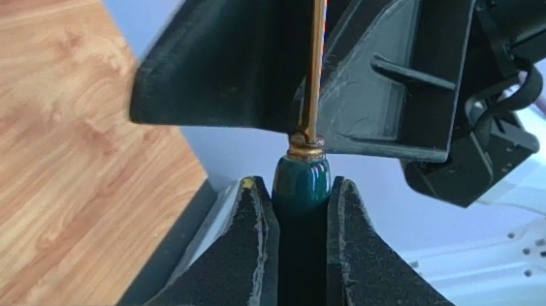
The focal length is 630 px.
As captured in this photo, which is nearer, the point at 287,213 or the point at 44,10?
the point at 287,213

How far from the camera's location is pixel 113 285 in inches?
20.37

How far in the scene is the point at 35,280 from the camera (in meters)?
0.45

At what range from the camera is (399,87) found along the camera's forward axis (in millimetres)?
185

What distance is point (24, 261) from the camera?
445 millimetres

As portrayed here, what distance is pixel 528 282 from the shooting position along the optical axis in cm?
47.2

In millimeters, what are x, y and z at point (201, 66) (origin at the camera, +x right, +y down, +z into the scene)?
(-19, -23, 167)

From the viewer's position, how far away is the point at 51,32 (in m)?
0.59

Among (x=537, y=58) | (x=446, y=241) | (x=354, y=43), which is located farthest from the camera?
(x=446, y=241)

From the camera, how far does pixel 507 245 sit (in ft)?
1.62

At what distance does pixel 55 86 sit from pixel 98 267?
0.17m

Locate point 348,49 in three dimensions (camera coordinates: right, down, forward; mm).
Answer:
(19, -25, 151)

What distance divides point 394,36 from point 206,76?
0.177ft

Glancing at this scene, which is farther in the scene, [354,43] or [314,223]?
[354,43]

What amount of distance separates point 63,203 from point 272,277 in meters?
0.44

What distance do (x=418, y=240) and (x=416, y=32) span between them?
0.68 meters

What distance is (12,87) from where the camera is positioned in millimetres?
508

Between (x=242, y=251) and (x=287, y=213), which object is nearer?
(x=242, y=251)

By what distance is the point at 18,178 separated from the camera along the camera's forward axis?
1.549 feet

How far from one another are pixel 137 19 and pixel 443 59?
2.031ft

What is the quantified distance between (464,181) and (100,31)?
469mm

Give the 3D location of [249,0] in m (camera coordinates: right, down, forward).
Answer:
(-0.007, -0.046, 0.188)

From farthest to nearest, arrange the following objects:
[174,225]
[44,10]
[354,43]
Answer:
[174,225], [44,10], [354,43]
